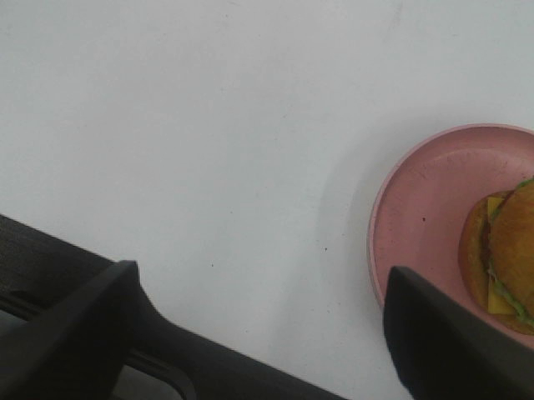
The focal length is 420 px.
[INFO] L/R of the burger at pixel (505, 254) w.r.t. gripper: right
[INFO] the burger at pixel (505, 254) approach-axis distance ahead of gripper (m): 0.122
